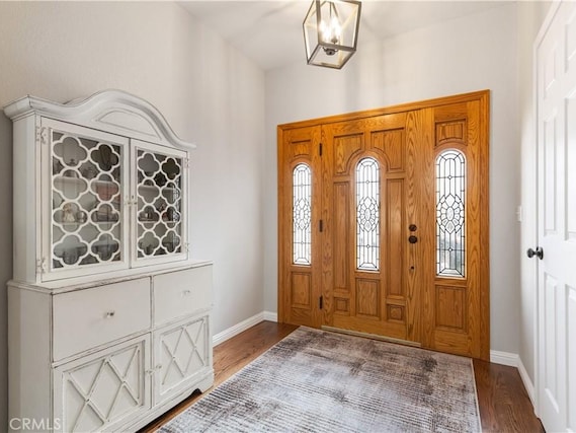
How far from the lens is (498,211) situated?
2.43 metres

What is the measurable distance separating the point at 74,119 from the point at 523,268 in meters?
3.15

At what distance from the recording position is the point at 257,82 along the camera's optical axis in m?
3.52

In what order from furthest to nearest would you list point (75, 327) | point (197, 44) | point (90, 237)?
point (197, 44), point (90, 237), point (75, 327)

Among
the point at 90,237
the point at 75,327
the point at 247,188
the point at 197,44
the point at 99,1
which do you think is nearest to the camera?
the point at 75,327

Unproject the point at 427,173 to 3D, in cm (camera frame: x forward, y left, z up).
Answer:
(269, -131, 40)

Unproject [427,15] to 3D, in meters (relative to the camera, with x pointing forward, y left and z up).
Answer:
(2.59, -1.25, 1.80)

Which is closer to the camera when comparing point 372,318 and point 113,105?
point 113,105

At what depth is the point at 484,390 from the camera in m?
2.04

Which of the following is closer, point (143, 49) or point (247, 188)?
point (143, 49)

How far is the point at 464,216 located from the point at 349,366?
164cm

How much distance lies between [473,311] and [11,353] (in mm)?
3184

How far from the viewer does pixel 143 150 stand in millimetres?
1979

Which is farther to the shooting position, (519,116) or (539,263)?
(519,116)

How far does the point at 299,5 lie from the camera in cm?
251

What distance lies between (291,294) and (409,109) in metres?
2.36

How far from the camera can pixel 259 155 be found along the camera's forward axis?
3549mm

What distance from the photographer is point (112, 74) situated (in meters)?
2.14

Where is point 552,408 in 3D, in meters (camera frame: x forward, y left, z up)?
(1.49, -1.39, -1.01)

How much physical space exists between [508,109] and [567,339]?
6.27 feet

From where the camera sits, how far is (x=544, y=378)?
162cm

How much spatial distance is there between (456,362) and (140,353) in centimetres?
241

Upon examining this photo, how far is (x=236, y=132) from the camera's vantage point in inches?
126
